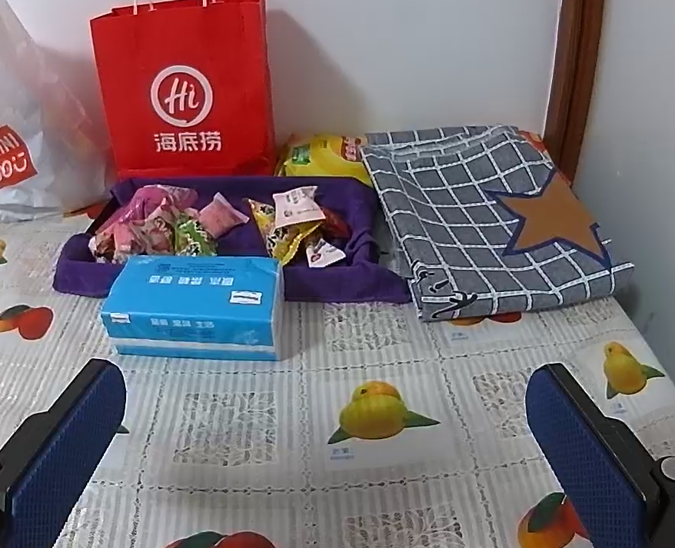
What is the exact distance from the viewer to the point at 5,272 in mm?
497

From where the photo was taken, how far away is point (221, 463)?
0.33 metres

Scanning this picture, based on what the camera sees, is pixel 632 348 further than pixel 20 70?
No

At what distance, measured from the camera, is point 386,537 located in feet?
0.93

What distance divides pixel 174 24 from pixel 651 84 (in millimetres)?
619

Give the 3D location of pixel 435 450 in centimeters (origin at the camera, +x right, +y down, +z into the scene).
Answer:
(7.4, 13.5, 33.8)

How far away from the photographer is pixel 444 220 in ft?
1.79

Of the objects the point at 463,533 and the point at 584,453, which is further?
the point at 463,533

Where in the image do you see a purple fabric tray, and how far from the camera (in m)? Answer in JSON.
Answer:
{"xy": [79, 275], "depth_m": 0.461}

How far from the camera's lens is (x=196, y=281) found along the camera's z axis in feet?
1.33

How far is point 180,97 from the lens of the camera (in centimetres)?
55.6

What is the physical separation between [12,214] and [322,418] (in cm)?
56.1

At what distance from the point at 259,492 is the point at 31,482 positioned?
26.9cm

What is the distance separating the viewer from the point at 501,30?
0.63 m

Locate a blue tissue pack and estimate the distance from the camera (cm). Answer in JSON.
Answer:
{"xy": [194, 306], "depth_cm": 38.5}

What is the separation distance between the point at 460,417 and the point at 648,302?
0.39 meters

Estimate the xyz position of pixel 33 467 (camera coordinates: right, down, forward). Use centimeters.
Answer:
(-5.5, 3.7, 6.9)

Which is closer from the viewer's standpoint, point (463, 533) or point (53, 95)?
point (463, 533)

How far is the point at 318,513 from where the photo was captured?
29.9cm
